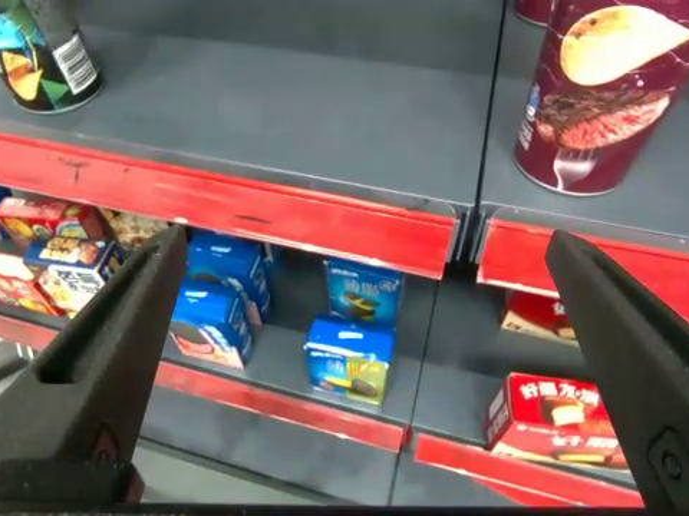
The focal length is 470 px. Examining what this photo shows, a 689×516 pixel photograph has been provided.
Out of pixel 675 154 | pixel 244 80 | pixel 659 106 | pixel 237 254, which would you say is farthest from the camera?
pixel 237 254

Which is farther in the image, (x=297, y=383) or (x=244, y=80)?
(x=297, y=383)

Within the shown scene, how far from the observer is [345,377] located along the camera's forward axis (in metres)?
0.536

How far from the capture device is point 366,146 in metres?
0.310

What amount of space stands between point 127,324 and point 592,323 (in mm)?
96

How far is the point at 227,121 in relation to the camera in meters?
0.338

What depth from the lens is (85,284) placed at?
545 mm

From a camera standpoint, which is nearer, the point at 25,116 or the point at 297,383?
the point at 25,116

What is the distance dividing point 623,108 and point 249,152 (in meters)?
0.216

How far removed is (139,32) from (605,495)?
0.676m

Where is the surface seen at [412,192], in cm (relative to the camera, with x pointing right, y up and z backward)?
(4.1, 3.9, -28.1)

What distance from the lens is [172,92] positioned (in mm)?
363

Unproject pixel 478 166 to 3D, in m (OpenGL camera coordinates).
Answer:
(0.083, 0.056, -0.292)

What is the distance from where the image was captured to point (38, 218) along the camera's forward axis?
64.8 centimetres

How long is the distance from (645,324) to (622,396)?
0.015m

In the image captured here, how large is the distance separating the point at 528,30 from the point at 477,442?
430mm

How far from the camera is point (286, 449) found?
88.6cm

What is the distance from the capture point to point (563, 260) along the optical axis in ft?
0.383

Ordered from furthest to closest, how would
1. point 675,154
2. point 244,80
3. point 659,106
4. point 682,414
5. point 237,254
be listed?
point 237,254 → point 244,80 → point 675,154 → point 659,106 → point 682,414

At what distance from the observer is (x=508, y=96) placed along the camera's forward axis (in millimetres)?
336

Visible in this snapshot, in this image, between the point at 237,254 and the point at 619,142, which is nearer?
the point at 619,142

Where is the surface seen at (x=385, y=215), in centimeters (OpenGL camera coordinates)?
(2.4, 2.5, -27.8)

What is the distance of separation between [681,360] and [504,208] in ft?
0.636
